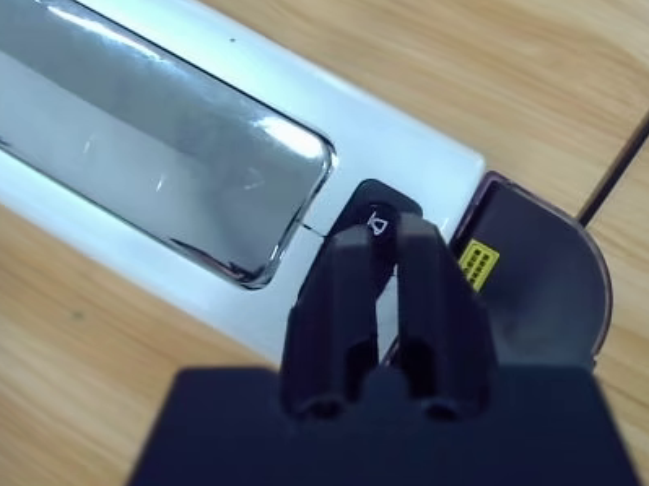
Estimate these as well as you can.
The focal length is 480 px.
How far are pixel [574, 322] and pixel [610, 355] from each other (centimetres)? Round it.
Around 19 centimetres
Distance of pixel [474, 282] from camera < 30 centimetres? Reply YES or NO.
YES
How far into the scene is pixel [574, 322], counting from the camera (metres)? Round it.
Around 0.17 metres
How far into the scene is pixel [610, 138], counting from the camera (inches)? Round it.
Around 13 inches
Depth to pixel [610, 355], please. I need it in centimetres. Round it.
Around 32 centimetres
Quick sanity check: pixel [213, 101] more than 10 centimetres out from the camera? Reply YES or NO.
YES
